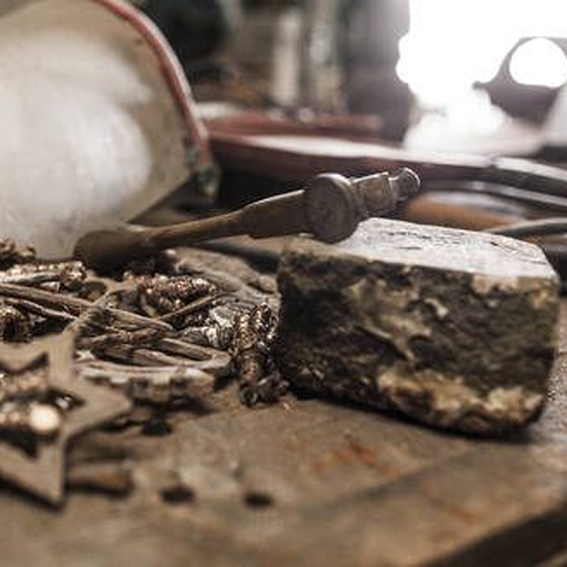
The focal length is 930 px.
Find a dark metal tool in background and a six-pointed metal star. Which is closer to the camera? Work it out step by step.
Dark metal tool in background: at (265, 218), depth ≈ 46.1 cm
Six-pointed metal star: at (0, 453), depth ≈ 36.4 cm
Comparison: 36.4 < 46.1
Closer: six-pointed metal star
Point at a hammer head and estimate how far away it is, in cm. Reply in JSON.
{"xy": [353, 201], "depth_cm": 42.4}
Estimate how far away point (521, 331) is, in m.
0.396
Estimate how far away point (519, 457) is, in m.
0.394
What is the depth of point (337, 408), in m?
0.430
